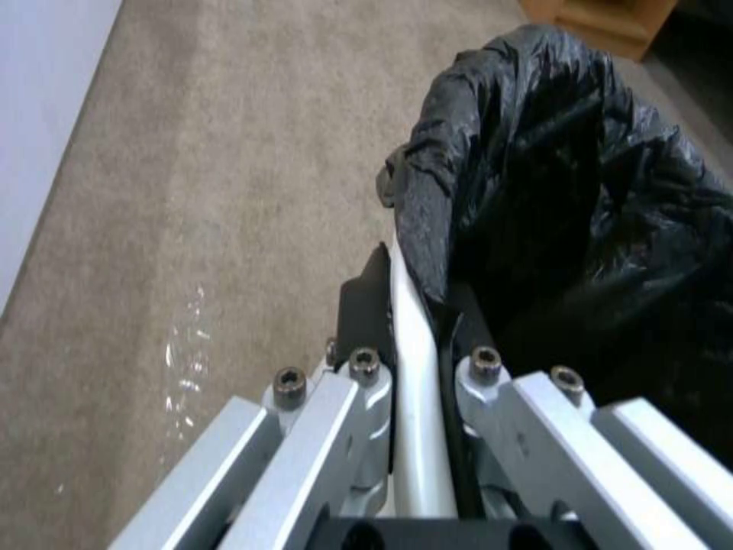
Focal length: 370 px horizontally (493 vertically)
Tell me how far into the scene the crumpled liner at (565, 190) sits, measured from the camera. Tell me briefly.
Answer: It's roughly 18.2 cm from the lens.
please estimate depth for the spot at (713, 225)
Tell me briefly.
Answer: 17.6 cm from the camera.
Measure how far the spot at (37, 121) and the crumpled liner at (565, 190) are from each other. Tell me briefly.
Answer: Close to 58.6 cm.
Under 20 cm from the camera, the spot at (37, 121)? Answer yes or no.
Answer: no
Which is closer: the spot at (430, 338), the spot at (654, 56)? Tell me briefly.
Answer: That would be the spot at (430, 338).
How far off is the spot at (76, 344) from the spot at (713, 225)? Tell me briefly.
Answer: I'd say 55.8 cm.
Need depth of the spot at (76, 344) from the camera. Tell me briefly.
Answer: That's 42.1 cm.
